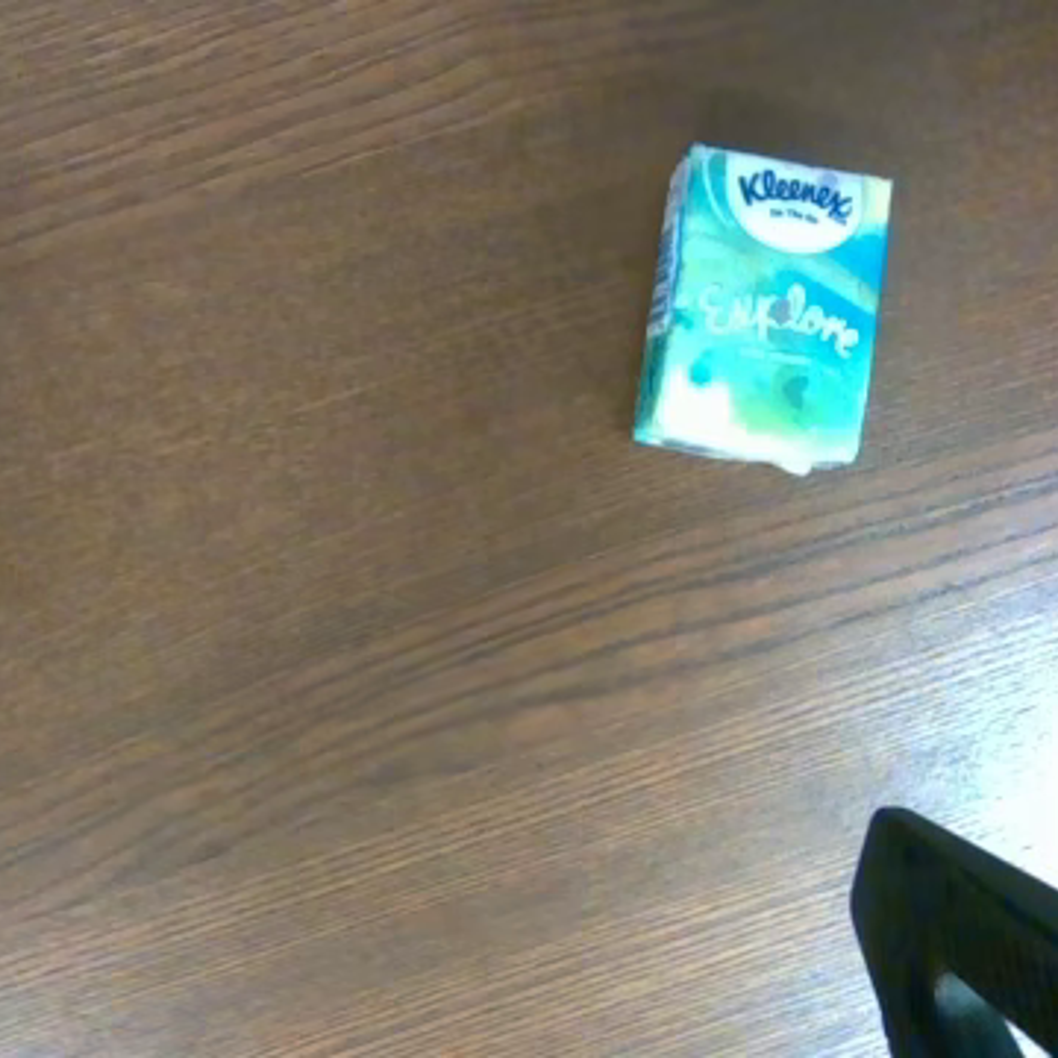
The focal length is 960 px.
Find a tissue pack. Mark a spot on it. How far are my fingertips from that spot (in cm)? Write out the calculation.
Where the fingertips would meet: at (387, 868), depth ~ 9.5 cm
Tissue pack: at (777, 230), depth ~ 24.0 cm
Forward = object depth - fingertip depth = 24.0 - 9.5 = 14.5 cm
Right of the fingertips ~ 9.7 cm
Down from the fingertips ~ -11.0 cm
Straight-line distance = sqrt(forward**2 + right**2 + down**2) = sqrt(14.5**2 + 9.7**2 + (-11.0)**2) = 20.6 cm
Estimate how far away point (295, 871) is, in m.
0.261
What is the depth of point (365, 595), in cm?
26.3
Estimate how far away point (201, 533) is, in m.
0.261
